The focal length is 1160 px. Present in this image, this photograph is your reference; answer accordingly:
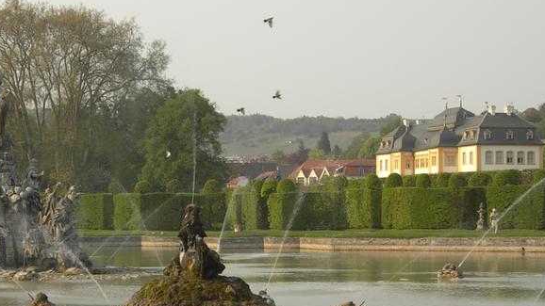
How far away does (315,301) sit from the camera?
35.5 m

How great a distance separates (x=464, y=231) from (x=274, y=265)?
21.8m

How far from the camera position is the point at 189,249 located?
96.8ft

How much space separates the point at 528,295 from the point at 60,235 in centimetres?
1995

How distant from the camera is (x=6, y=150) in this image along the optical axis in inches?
1957

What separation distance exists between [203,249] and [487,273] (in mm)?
20925

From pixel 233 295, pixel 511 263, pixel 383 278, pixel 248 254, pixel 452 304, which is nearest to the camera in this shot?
pixel 233 295

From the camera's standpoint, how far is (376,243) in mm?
69529

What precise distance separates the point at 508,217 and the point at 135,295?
47.7m

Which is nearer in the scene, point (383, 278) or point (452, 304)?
point (452, 304)

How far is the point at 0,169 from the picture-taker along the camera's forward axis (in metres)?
48.9

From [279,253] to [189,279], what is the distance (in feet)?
121

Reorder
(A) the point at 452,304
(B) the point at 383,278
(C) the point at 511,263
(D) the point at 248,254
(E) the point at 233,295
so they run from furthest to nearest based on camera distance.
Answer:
(D) the point at 248,254
(C) the point at 511,263
(B) the point at 383,278
(A) the point at 452,304
(E) the point at 233,295

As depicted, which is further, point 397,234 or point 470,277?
point 397,234

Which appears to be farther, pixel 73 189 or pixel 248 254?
pixel 248 254

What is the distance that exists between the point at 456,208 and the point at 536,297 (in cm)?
4050

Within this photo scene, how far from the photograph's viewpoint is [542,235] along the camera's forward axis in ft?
214

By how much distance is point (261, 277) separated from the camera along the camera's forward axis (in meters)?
46.0

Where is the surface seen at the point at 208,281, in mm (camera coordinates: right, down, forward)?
(-1627, 3280, 29562)

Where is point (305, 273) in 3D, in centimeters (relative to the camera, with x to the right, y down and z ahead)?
(136, 503, 4827)

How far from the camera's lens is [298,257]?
61737mm

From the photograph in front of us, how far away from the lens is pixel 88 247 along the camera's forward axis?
240 ft

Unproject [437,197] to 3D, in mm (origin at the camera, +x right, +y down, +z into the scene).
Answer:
(11005, 2952, 77398)
